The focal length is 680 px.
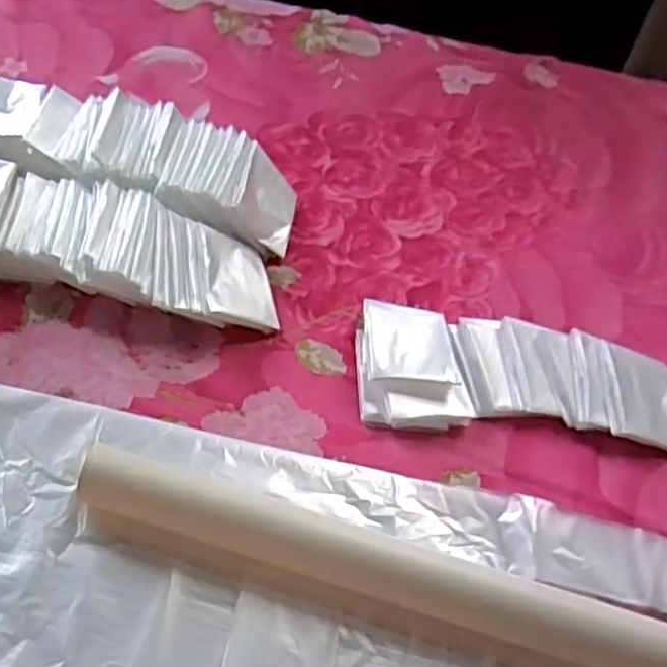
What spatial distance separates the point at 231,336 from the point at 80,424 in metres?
0.139

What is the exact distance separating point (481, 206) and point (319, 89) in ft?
0.672

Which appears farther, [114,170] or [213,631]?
[114,170]

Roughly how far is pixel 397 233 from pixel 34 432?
35.9cm

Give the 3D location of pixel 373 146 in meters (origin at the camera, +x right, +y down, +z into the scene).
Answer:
(0.027, -0.169, 0.708)

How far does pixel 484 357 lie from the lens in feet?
1.815

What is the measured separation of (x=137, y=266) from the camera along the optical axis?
0.500 m

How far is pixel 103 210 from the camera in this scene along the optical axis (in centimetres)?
52.4

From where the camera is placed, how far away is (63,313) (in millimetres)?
502

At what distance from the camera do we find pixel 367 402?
0.510 m

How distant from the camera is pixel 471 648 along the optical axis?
0.409 meters

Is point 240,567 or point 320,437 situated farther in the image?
point 320,437

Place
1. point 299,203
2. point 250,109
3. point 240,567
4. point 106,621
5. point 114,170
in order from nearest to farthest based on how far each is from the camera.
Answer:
1. point 106,621
2. point 240,567
3. point 114,170
4. point 299,203
5. point 250,109

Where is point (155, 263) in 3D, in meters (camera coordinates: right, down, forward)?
(-0.136, -0.051, 0.508)

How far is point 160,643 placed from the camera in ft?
1.183

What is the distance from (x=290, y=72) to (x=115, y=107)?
230 millimetres

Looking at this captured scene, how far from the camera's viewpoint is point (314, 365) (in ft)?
1.725

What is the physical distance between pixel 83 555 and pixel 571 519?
1.054ft

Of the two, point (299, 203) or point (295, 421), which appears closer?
point (295, 421)

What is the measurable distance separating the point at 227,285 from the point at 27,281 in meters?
0.158

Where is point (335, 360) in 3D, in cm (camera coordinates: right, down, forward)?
(-0.3, 2.4, 53.3)

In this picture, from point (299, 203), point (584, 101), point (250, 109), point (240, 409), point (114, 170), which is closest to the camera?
point (240, 409)

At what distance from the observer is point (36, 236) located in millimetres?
502
